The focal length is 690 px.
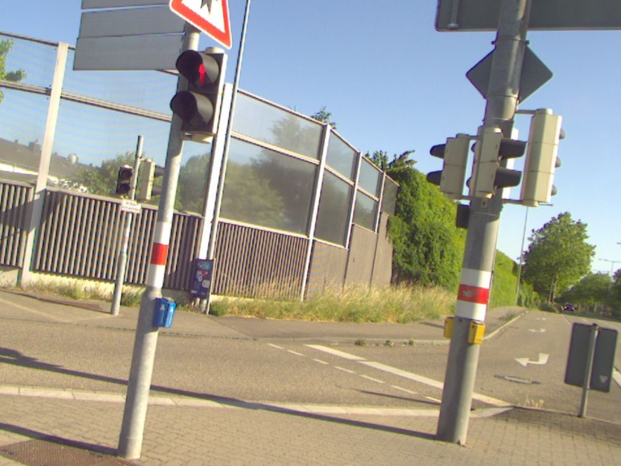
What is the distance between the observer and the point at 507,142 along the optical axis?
6.74 m

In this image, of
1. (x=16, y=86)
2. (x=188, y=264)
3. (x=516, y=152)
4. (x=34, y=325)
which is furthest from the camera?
(x=188, y=264)

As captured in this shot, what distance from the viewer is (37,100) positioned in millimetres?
14582

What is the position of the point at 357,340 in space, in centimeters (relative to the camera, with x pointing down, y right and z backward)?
(227, 99, -1549)

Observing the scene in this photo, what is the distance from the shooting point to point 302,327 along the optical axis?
16.1 meters

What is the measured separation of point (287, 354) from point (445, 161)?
6.07 meters

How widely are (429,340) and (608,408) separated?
6.71 m

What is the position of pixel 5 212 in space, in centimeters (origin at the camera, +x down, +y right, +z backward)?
(-43, -660, -1421)

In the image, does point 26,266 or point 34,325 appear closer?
point 34,325

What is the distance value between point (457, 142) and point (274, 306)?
10403 mm

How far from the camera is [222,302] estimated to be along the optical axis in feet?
52.9

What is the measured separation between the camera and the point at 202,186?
53.9 ft

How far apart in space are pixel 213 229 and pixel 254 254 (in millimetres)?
2048

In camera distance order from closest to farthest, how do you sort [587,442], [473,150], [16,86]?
[473,150], [587,442], [16,86]

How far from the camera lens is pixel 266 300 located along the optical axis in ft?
55.2

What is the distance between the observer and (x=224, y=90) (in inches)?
187

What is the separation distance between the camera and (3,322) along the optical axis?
429 inches

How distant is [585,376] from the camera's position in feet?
30.1

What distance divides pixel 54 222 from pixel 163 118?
343 cm

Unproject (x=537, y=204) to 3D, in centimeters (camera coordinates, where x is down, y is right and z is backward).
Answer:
(-25, 209, -697)

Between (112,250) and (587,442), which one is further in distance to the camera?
(112,250)

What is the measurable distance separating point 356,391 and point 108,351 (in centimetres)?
343
